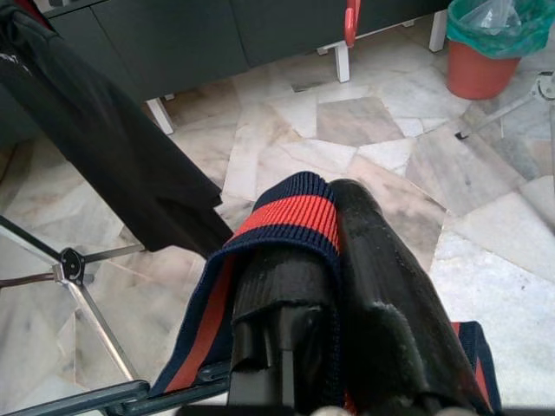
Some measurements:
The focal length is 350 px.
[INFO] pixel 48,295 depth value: 105.0 cm
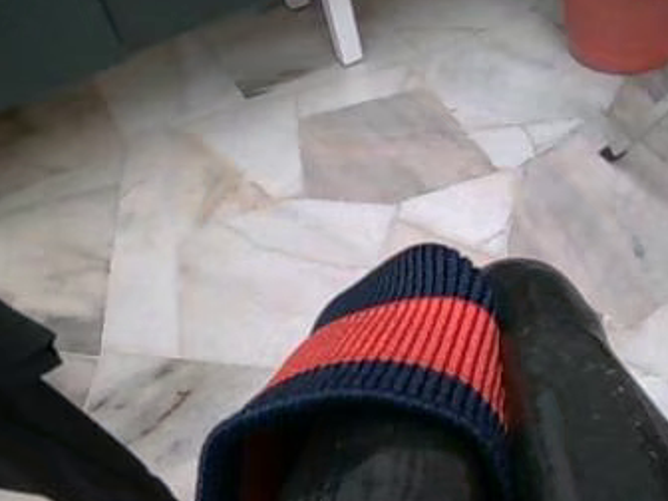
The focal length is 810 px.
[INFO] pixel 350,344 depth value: 6.6 cm
